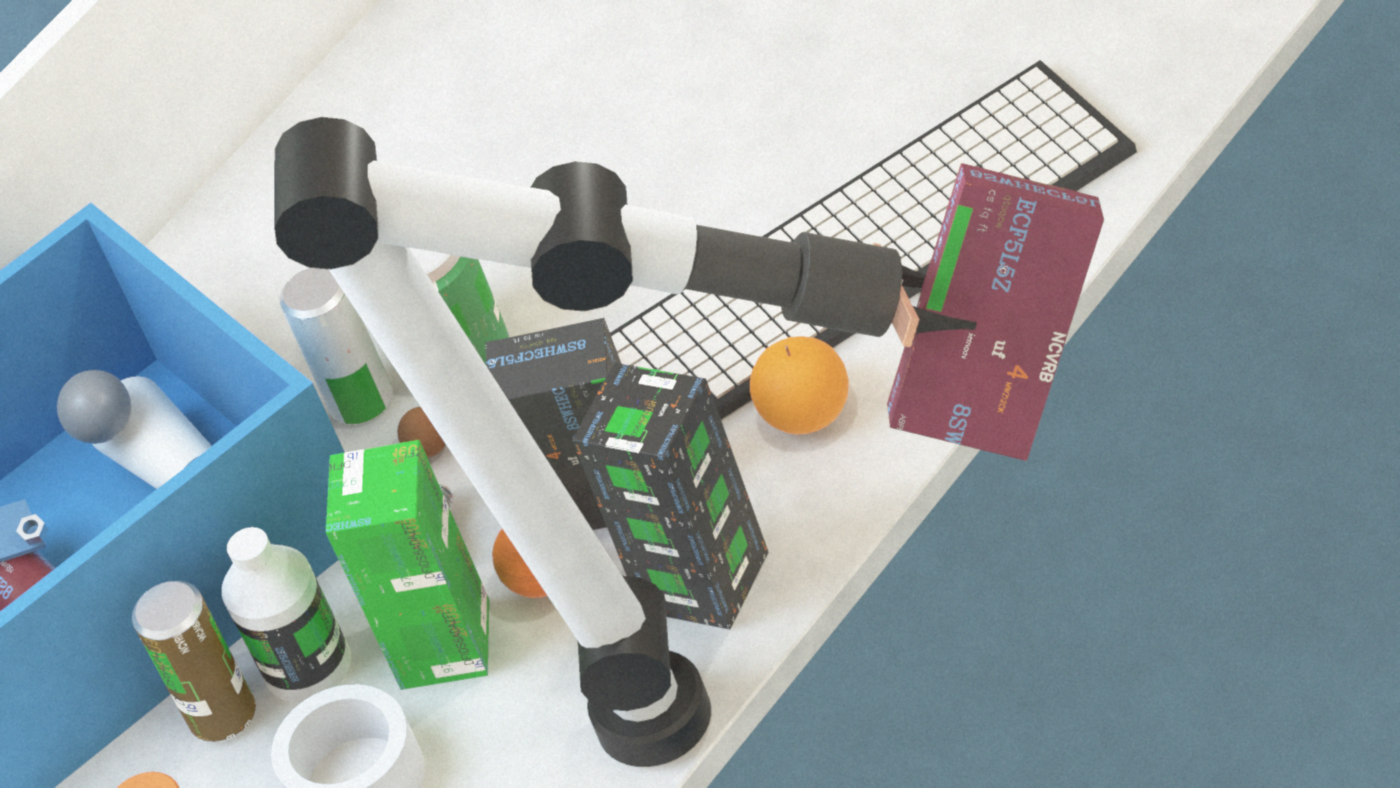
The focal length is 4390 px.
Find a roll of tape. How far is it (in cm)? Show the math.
Location: (340, 726)
Edge pixels: (275, 736), (414, 736)
Size in pixels = 414 - 275 = 139 px
Physical size ~ 10.5 cm
Distance = focal length * physical size / size in pixels = 4390 * 10.5 / 139 = 331.6 cm
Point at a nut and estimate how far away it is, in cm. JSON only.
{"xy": [27, 525], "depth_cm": 332.8}
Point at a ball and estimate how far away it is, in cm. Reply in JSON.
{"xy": [420, 430], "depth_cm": 334.8}
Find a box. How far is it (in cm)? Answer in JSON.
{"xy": [408, 564], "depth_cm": 312.2}
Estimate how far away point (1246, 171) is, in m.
4.222
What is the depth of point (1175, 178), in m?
3.384
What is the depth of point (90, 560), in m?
3.158
